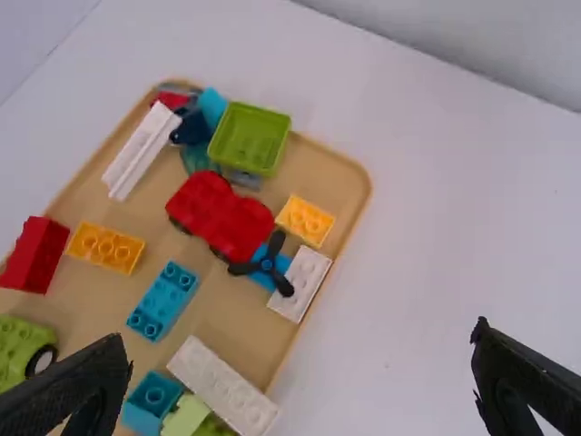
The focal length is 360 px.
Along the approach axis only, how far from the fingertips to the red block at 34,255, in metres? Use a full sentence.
The approach depth from the fingertips to the red block at 34,255 is about 0.189 m.
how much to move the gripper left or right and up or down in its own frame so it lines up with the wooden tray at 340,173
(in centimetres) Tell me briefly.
You'd move 4.3 cm to the right and 4.4 cm down.
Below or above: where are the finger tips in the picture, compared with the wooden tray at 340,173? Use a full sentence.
In the picture, the finger tips are below the wooden tray at 340,173.
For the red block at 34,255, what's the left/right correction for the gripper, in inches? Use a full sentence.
The lateral shift required before the jaws line up with the red block at 34,255 is 9.0 in to the left.
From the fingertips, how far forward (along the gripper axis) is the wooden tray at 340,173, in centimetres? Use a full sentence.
In the gripper's forward direction, the gap from the tips to the wooden tray at 340,173 measures 28.1 cm.
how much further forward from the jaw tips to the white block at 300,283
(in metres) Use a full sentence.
The forward offset of the white block at 300,283 from the gripper's fingertips along the gripper's axis is 0.191 m.
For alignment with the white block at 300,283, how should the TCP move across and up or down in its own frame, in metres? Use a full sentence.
It's 0.002 m to the right and 0.117 m down in the gripper's frame.
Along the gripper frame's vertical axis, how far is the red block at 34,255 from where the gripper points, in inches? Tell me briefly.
Move the gripper 3.4 in down.
